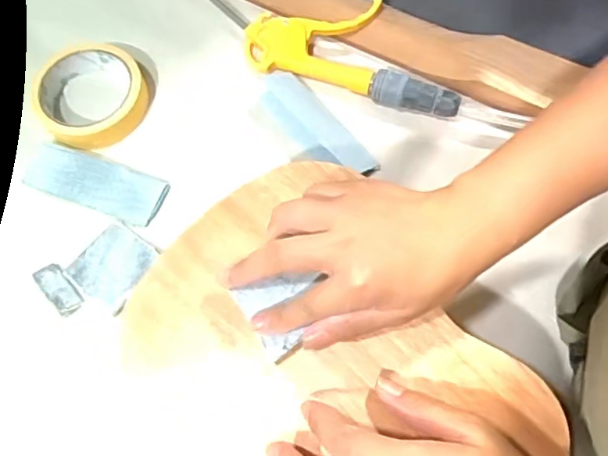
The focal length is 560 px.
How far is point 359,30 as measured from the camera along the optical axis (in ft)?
1.662

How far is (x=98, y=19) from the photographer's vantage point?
20.75 inches

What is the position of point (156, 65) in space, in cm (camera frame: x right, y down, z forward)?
(-13.5, -15.0, 51.5)

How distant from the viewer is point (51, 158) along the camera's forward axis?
470 millimetres

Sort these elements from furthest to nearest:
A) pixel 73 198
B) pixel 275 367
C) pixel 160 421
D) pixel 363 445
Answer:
pixel 73 198, pixel 160 421, pixel 275 367, pixel 363 445

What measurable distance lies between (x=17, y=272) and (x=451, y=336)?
32.7cm

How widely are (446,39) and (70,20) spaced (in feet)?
1.139

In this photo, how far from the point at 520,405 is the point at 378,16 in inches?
13.66

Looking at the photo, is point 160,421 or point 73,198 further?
point 73,198

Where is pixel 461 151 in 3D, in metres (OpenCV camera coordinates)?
(0.134, -0.065, 0.477)

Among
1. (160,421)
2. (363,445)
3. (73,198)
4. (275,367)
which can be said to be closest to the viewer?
(363,445)

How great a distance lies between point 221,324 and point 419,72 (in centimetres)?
29.4

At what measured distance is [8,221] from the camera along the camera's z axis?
1.490 ft

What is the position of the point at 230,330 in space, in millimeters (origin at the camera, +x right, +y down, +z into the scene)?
(-45, 63, 345)

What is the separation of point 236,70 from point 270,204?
0.591 ft

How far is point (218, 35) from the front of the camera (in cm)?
52.1

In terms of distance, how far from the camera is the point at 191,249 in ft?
1.200

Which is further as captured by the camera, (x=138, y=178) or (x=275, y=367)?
(x=138, y=178)

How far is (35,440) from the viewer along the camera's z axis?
38.7 centimetres

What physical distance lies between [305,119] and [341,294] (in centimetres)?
21.9

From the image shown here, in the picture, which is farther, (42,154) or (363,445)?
(42,154)

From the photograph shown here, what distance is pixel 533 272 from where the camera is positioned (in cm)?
43.3

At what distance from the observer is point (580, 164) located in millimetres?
294
